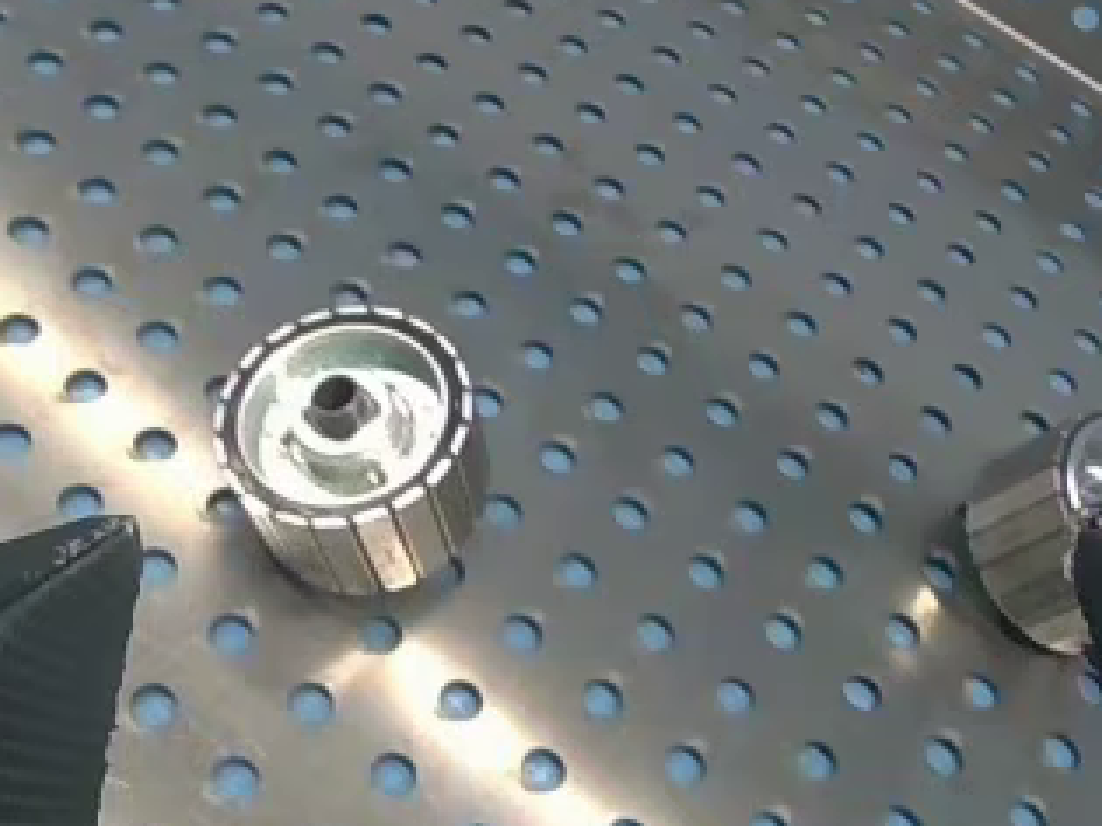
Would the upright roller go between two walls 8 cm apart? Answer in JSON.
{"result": true}
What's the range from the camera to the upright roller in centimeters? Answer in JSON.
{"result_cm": 20.0}
